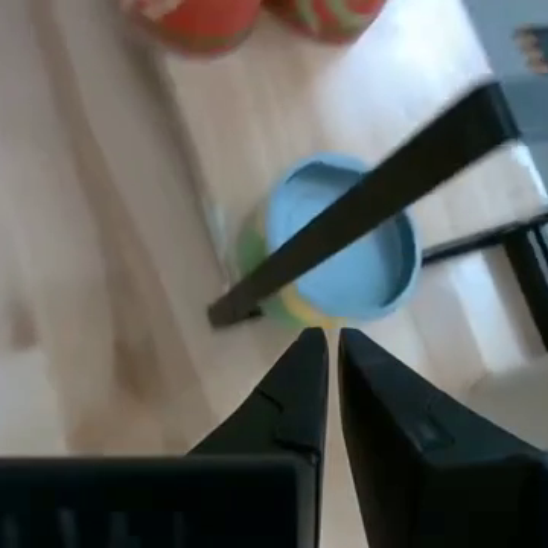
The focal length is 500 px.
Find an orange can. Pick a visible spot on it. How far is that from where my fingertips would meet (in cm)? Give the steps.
Where the fingertips would meet: at (342, 358), depth ≈ 10.9 cm
Orange can: at (201, 28), depth ≈ 20.7 cm
Forward = object depth - fingertip depth = 20.7 - 10.9 = 9.8 cm
Right of the fingertips ≈ -4.9 cm
Down from the fingertips ≈ -12.1 cm
Distance = √(forward² + right² + down²) = √(9.8² + (-4.9)² + (-12.1)²) = 16.3 cm
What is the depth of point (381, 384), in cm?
7.8
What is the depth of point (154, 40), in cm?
21.6
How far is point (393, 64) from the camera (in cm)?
26.7
